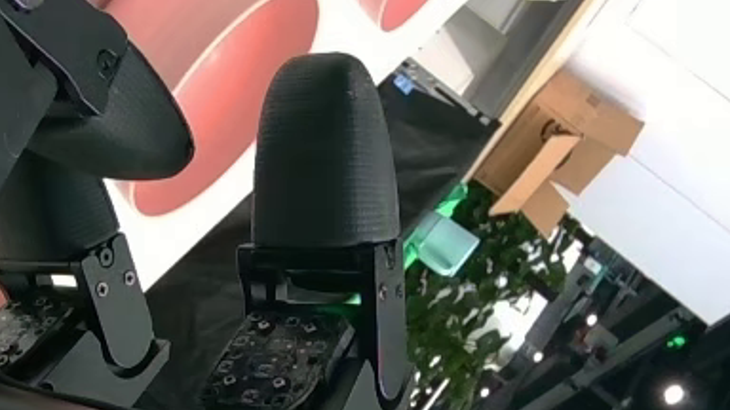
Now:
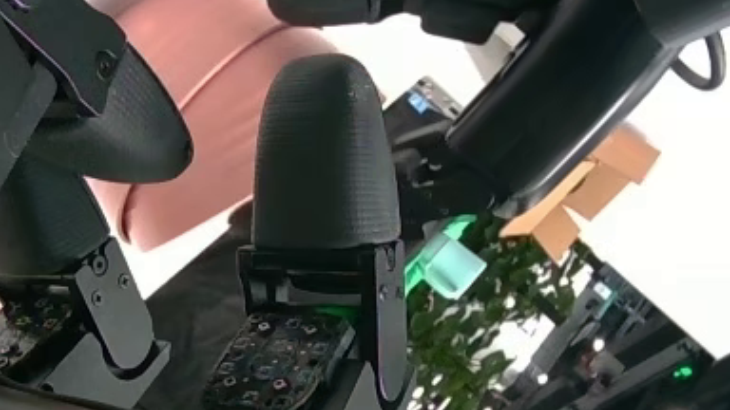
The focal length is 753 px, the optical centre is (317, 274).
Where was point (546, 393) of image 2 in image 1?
[542, 371]
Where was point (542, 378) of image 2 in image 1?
[537, 356]
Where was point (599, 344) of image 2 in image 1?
[592, 318]
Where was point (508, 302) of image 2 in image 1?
[500, 282]
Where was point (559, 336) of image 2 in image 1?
[552, 313]
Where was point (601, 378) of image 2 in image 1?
[596, 352]
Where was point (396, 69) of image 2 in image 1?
[383, 45]
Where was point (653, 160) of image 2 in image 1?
[637, 131]
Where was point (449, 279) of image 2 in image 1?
[443, 256]
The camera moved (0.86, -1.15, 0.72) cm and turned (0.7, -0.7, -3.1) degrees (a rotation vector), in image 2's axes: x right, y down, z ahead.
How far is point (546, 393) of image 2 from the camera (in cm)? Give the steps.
In image 1: (542, 371)
Lens distortion: small
With the camera's turn undone = (542, 371) rotated by (-0.7, 0.7, 3.1) degrees = (547, 393)
Disparity in x = 547 - 546 = 1 px, too small to triangulate
Depth ~ 516.8 cm
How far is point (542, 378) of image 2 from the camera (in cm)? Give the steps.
In image 1: (537, 356)
Lens distortion: small
With the camera's turn undone = (537, 356) rotated by (-0.7, 0.7, 3.1) degrees = (542, 378)
Disparity in x = 542 - 542 = 0 px, too small to triangulate
Depth ~ 512.3 cm
